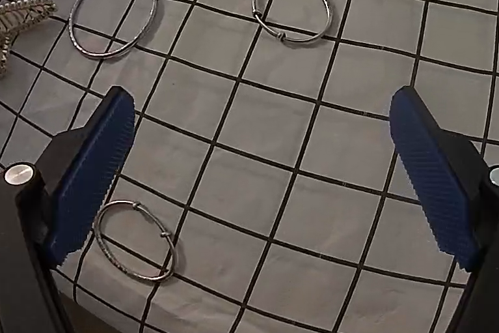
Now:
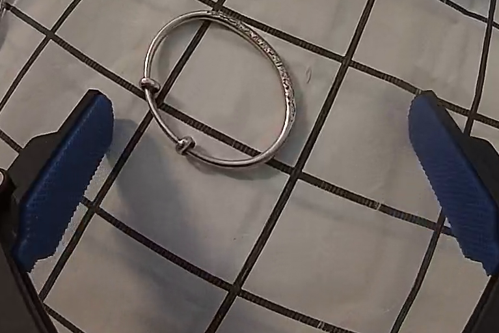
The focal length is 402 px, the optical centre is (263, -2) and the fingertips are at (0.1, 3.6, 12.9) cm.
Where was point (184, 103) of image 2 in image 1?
[276, 18]
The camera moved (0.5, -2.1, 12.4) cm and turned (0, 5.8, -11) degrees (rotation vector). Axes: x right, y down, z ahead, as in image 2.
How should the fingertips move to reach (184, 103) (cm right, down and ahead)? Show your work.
Match in image 1: (276, 18)
Lens distortion: small
Without the rotation = (276, 18) rotated by (0, -5.8, 11) degrees = (231, 16)
Parallax in y = 16 - 103 = -87 px
Pixels from centre = 16 - (-2) = 18 px
Depth = (focal length · move down - pixels from centre · move ahead) / parallax = (402 · (-2.1) - 18 · 12.4) / (-87) = (-844.2 - 223.2) / (-87) = -1067.4 / (-87) = 12.3 cm
Right of the camera = (x - centre x) · depth / focal length = (184 - 263) · 12.3 / 402 = -2.4 cm
Down from the camera = (y - centre y) · depth / focal length = (103 - (-2)) · 12.3 / 402 = 3.2 cm
From the fingertips = (right, down, depth) - fingertips = (-2.4, 3.2, 12.3) - (0.1, 3.6, 12.9) = (-2.5, -0.4, -0.6) cm
Would closing now pinch that exact spot? maybe
